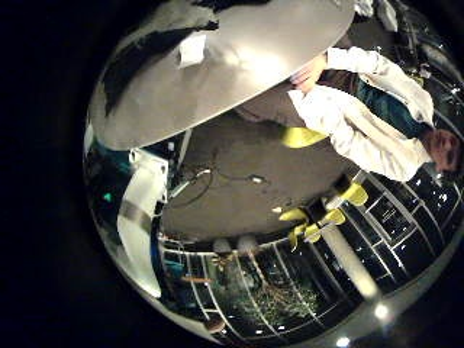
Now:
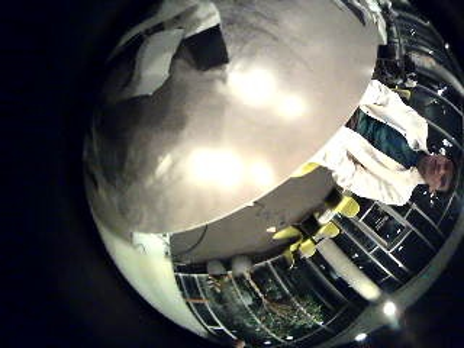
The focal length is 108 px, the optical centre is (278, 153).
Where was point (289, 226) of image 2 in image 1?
[295, 209]
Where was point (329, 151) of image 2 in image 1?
[327, 113]
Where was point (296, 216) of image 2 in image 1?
[303, 199]
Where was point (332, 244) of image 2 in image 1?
[337, 232]
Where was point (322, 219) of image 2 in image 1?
[329, 206]
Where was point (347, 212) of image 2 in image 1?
[354, 200]
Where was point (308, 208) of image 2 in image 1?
[316, 192]
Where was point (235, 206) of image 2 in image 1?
[216, 110]
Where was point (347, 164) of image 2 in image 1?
[345, 128]
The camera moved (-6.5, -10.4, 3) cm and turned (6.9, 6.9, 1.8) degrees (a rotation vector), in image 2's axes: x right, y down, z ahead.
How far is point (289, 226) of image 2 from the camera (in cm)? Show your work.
Match in image 1: (295, 209)
Lens distortion: too large to triangulate
Depth ~ 214.1 cm
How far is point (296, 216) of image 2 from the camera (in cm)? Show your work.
Match in image 1: (303, 199)
Lens distortion: too large to triangulate
Depth ~ 205.4 cm
